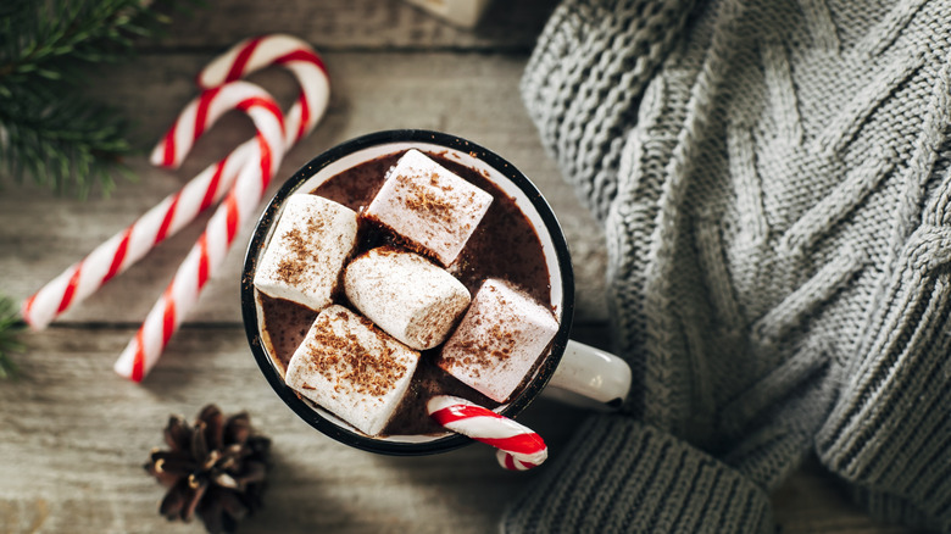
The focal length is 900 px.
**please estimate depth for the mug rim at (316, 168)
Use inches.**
Looks like 9.3 in.

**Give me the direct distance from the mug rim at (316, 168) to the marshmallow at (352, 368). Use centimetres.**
That's roughly 5.4 cm.

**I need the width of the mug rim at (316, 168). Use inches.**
It measures about 3.4 in.

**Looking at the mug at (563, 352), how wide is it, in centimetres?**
My estimate is 8.5 cm.

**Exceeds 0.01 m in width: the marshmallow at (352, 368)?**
yes

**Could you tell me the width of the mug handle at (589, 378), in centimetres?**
I'd put it at 2.1 cm.

